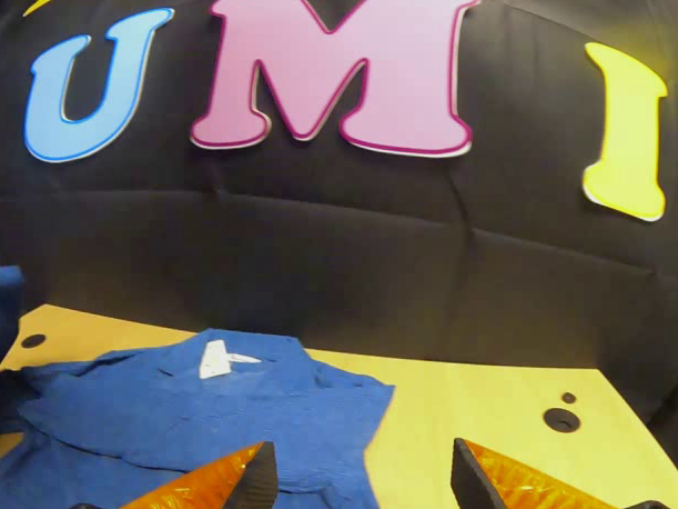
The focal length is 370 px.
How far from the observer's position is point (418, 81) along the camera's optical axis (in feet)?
1.21

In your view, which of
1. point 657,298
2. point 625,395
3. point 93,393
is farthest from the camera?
point 625,395

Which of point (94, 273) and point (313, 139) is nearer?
point (313, 139)

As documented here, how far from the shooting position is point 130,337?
515 mm

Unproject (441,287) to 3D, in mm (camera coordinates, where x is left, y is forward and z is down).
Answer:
(-136, 458, 48)

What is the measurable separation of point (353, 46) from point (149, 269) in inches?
18.48

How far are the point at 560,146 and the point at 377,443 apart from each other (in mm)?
460

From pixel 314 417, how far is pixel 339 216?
0.895ft

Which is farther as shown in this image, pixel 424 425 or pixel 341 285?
pixel 341 285

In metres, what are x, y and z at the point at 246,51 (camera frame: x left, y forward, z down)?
(0.123, 0.384, -0.307)

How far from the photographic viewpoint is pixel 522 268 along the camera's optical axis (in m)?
0.43

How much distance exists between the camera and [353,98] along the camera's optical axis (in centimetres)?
38.8

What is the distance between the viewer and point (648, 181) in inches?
14.14

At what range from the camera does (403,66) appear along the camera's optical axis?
1.195ft

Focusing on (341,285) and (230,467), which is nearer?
(230,467)

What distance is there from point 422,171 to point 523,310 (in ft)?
0.86

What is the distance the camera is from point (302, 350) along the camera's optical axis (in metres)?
0.48

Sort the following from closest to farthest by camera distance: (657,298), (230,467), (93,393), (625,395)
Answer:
(230,467), (93,393), (657,298), (625,395)

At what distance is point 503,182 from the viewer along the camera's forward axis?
1.302 feet

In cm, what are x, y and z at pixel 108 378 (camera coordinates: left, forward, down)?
(31.8, 37.8, 17.2)

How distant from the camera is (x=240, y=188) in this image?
0.45m

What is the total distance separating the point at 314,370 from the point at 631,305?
0.51 metres

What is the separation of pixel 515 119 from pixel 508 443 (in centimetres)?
43.6
